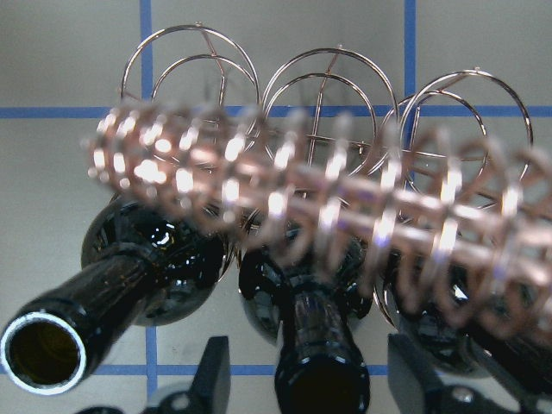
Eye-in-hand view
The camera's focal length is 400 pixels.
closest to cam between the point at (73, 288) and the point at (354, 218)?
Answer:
The point at (354, 218).
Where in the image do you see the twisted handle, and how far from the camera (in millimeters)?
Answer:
(302, 198), 49 millimetres
